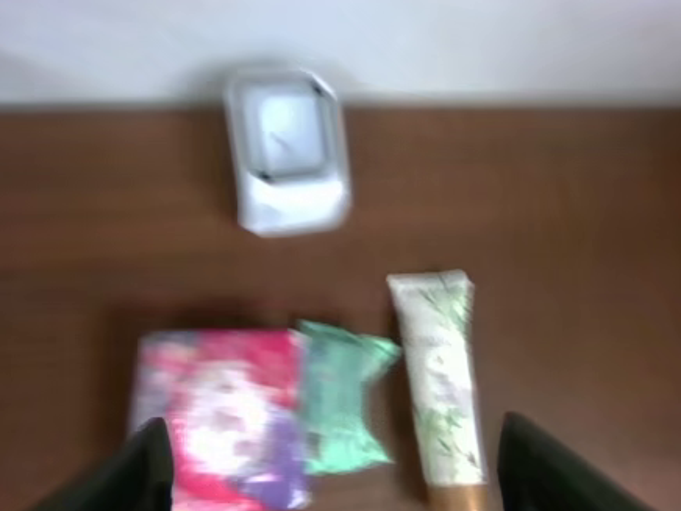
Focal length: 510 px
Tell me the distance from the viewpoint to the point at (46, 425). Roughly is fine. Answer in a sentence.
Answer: It's about 0.39 m away.
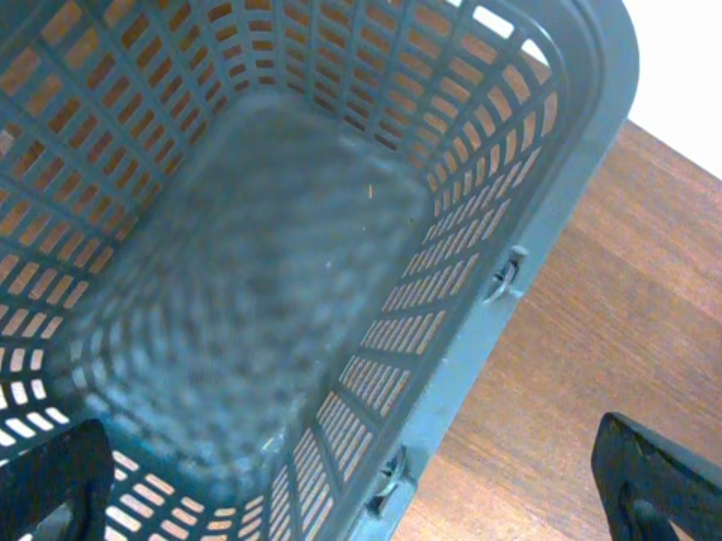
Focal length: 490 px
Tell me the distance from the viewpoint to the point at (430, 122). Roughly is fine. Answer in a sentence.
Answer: It's about 0.41 m away.
